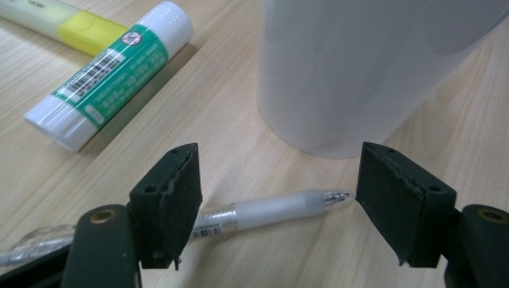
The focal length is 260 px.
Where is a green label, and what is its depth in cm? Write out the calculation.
Pixel: (101, 87)
Edges: (78, 109), (154, 33)
Apparent size = sqrt((154 - 78)^2 + (109 - 33)^2) = 107 px
True size: about 5.5 cm
Depth = focal length * true size / apparent size = 260 * 5.5 / 107 = 13.4 cm
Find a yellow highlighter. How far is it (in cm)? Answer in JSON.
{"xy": [78, 28], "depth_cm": 15.2}
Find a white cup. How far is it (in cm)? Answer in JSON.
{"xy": [359, 55], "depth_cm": 7.9}
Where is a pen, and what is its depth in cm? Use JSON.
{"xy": [244, 215], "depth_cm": 11.3}
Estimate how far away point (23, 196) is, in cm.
11.9
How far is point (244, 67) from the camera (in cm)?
16.4
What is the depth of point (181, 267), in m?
0.108
